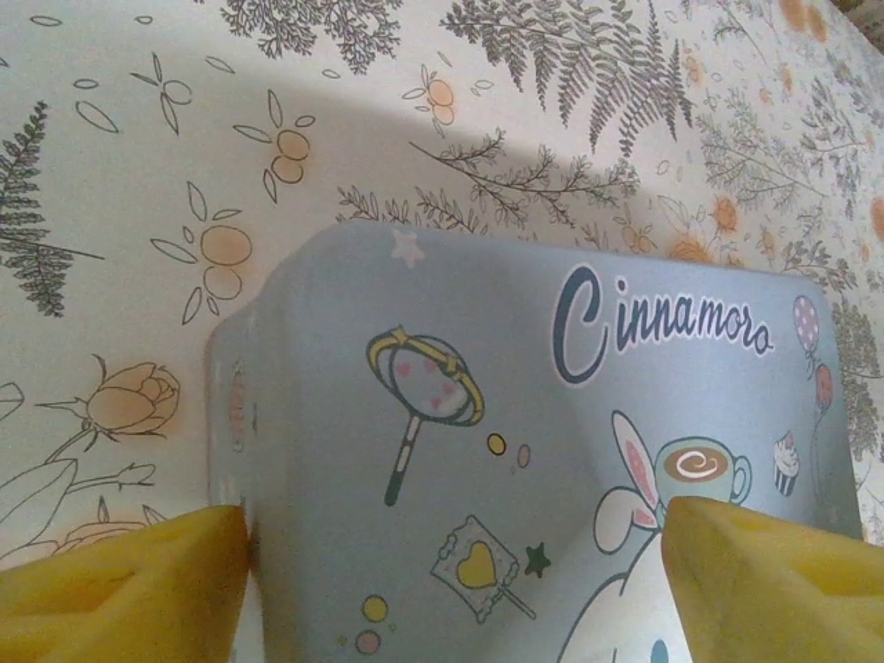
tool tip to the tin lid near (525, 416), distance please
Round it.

Distance is 1 in.

